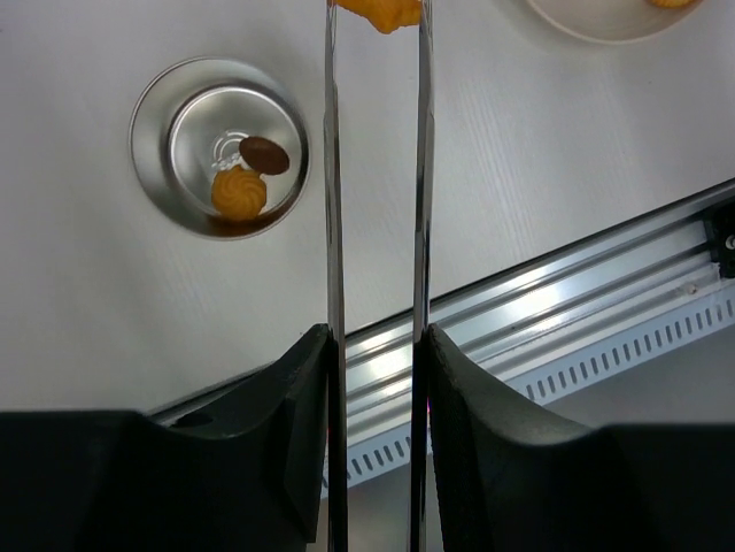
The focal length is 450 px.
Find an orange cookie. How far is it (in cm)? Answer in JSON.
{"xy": [238, 189], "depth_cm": 33.3}
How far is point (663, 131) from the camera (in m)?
0.381
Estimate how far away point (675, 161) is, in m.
0.388
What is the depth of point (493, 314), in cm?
39.8
